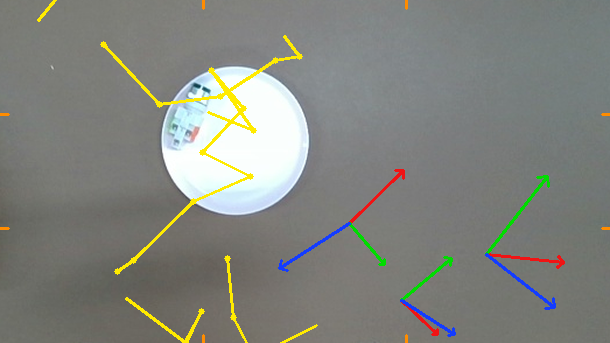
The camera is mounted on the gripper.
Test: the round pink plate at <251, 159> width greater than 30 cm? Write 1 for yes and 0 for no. 0
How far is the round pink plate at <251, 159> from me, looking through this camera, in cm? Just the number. 58.5
